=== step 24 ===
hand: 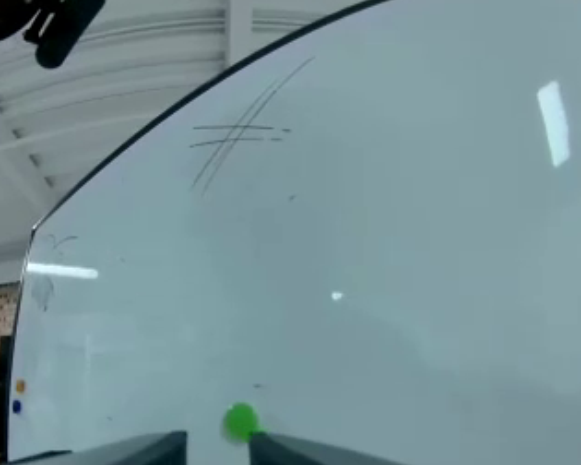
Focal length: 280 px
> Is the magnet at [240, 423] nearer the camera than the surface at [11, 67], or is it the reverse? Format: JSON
{"value": "magnet at [240, 423]"}
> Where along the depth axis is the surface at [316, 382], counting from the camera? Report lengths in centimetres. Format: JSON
{"value_cm": 18.6}
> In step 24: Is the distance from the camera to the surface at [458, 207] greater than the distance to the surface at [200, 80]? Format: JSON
{"value": false}
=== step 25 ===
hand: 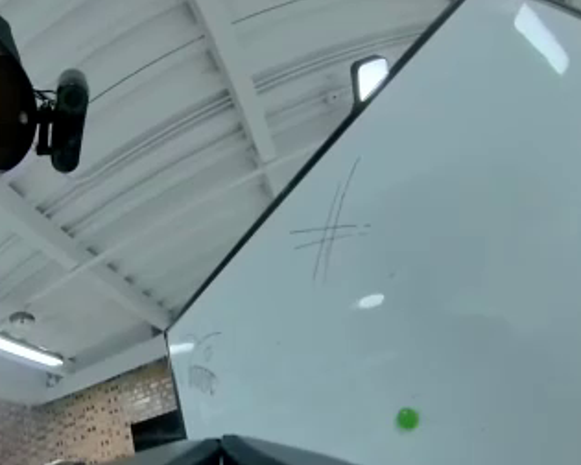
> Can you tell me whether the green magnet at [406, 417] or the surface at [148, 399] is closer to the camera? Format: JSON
{"value": "green magnet at [406, 417]"}
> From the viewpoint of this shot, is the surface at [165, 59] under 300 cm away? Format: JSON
{"value": true}
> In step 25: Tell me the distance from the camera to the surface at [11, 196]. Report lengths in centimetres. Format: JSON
{"value_cm": 116.7}
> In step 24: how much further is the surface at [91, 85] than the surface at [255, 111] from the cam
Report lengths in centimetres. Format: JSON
{"value_cm": 96.9}
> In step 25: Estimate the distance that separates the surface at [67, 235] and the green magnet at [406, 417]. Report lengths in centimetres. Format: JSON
{"value_cm": 214.1}
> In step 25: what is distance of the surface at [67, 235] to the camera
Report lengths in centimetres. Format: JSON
{"value_cm": 157.9}
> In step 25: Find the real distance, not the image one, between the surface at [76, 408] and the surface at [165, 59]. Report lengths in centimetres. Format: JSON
{"value_cm": 353.4}
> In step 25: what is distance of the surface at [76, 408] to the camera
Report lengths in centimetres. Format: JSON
{"value_cm": 216.4}
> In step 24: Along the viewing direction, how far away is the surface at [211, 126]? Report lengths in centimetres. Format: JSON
{"value_cm": 37.5}
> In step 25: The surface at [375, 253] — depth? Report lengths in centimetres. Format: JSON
{"value_cm": 44.2}
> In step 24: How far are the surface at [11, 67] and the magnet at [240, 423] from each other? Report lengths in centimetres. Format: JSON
{"value_cm": 200.5}
